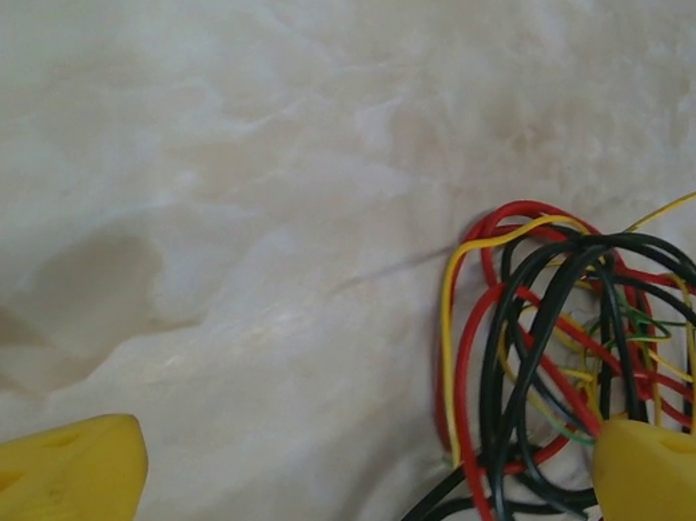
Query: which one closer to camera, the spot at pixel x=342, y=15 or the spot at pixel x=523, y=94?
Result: the spot at pixel x=342, y=15
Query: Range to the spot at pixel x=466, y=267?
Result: 16.7 cm
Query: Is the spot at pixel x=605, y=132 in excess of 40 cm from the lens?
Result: nope
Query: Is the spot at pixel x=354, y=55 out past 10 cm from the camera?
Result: yep
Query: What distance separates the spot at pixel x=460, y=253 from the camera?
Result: 15.8 cm
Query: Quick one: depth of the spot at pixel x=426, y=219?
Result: 16.3 cm
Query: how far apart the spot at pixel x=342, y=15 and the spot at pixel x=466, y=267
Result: 8.8 cm
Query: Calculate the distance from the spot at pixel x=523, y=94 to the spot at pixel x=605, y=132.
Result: 5.0 cm
